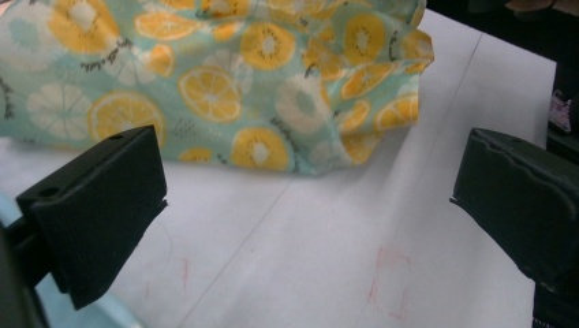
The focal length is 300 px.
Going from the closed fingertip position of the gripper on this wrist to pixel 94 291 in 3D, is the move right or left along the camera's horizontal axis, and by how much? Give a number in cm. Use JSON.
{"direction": "left", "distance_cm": 4.5}

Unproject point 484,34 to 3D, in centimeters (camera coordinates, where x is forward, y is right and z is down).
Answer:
(43.3, 28.6, -19.1)

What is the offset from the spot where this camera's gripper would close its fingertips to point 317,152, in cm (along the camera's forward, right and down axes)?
(12.7, 1.7, -0.5)

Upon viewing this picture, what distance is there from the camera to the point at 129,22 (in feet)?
0.730

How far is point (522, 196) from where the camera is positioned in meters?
0.064

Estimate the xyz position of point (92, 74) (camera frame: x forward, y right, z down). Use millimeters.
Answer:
(199, -133, -61)

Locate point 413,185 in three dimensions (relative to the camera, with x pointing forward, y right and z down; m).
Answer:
(0.262, 0.109, 0.019)

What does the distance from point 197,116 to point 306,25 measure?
0.136 m

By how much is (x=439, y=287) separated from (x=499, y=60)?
0.345m

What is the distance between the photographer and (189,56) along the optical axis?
22.2 centimetres

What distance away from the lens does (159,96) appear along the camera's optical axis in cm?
20.5

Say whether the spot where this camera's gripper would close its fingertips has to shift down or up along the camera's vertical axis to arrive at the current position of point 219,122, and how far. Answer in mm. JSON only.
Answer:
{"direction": "up", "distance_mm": 27}

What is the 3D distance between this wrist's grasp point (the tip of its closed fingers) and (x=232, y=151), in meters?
0.126

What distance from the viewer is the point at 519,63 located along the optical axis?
40.2 centimetres

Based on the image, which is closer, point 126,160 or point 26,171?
point 126,160

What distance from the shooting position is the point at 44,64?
0.634 feet

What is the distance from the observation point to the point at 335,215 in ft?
0.770

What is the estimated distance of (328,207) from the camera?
0.237 m

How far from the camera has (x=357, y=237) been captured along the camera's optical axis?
227 mm

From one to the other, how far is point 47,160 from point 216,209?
0.439 ft

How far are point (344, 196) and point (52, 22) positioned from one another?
0.784ft

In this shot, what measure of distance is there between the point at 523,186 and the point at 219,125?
7.47 inches

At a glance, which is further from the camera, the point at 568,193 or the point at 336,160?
the point at 336,160

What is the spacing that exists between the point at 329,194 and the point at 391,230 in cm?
5.6

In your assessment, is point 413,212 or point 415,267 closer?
point 415,267
